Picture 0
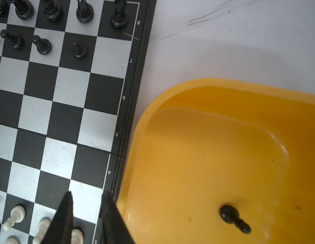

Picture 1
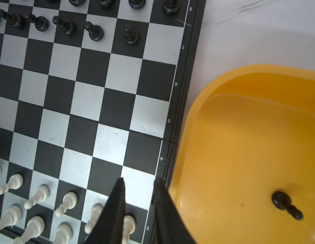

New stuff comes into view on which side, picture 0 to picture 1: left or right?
left
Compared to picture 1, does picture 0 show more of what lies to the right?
yes
